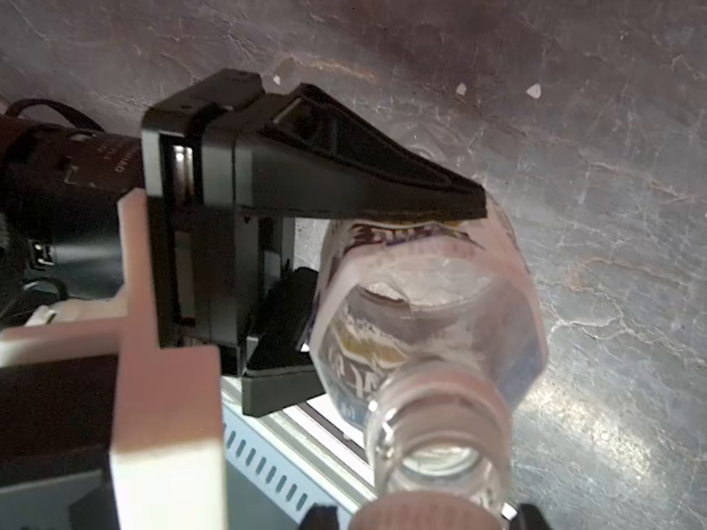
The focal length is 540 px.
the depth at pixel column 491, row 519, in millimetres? Roughly 95 millimetres
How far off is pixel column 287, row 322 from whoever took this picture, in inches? Roughly 8.5 inches
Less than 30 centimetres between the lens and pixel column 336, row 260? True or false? True
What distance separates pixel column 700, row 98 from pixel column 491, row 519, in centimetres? Roughly 29.8 centimetres
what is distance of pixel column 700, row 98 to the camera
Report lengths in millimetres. Roughly 292 millimetres
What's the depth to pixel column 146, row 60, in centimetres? Roughly 46.2 centimetres
